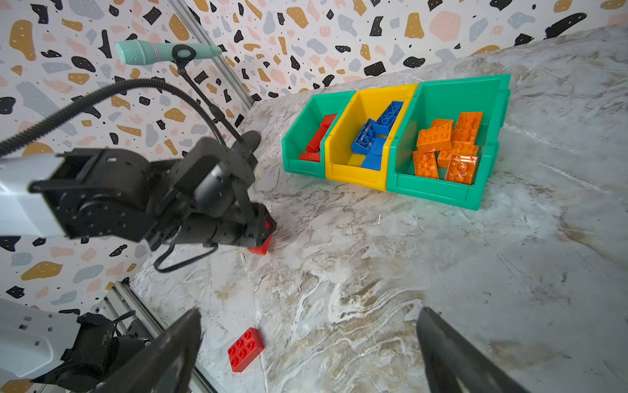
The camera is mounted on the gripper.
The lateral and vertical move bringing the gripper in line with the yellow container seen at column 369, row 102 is 4.7 inches right and 1.8 inches up.
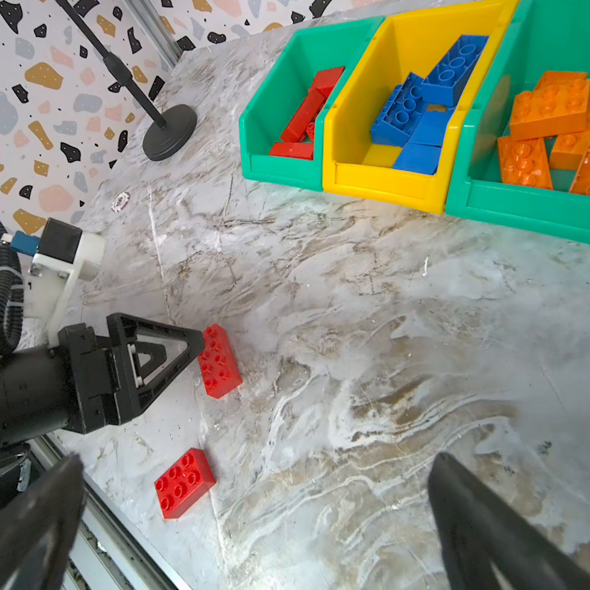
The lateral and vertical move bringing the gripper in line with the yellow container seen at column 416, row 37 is 6.3 inches right and 5.1 inches up.
